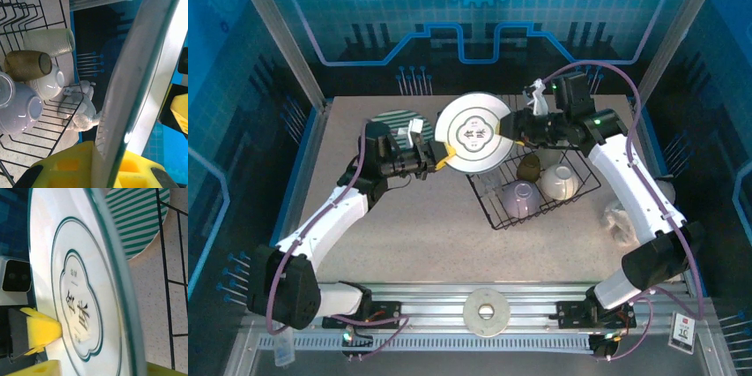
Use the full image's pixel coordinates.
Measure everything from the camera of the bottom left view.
Counting only the direction the gripper points, the white plate at (82, 302) is ahead of the jaw tips by 5.1 cm.
The sideways and vertical offset from the gripper's axis to the white plate at (82, 302) is 0.9 cm left and 1.1 cm up.
